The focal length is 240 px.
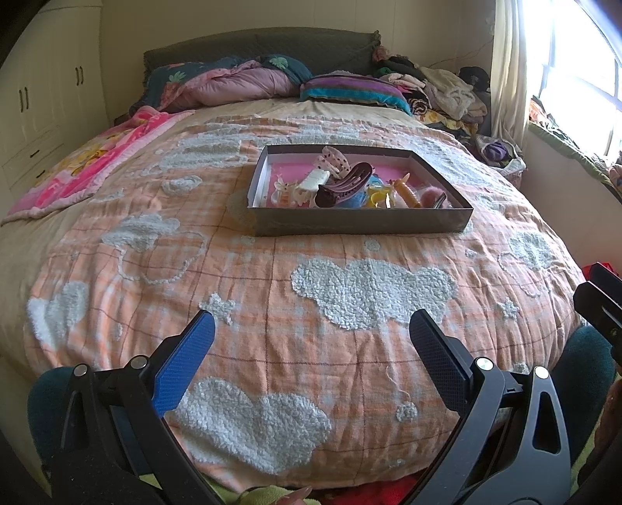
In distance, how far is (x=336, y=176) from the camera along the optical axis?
342 mm

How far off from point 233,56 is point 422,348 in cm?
170.6

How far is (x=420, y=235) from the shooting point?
11.62 inches

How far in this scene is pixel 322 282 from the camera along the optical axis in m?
0.236

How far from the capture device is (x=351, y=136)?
2.031ft

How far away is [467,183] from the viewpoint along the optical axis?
1.446 ft

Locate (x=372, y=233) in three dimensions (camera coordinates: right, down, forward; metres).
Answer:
(0.077, -0.018, 0.290)

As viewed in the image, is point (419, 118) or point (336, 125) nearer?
point (336, 125)

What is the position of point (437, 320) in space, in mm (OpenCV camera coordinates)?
(127, 73, 207)

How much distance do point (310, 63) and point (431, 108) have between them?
1.054 metres

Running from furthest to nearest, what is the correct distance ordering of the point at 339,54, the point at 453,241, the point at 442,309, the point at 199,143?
1. the point at 339,54
2. the point at 199,143
3. the point at 453,241
4. the point at 442,309

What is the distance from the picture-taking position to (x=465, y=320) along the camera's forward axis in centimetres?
20.4

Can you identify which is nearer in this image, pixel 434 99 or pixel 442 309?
pixel 442 309

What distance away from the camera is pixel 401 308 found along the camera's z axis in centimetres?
21.9

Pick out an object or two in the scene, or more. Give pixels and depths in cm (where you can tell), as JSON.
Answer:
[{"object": "orange checked quilt", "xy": [272, 280], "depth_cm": 23.3}, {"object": "shallow dark box", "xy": [362, 224], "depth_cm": 27.8}, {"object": "white clip", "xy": [313, 181], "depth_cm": 30.5}, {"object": "pink blanket", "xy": [93, 167]}]

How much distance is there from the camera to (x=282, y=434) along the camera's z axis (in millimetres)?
143

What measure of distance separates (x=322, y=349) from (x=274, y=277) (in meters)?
0.087

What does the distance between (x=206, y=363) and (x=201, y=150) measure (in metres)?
0.502
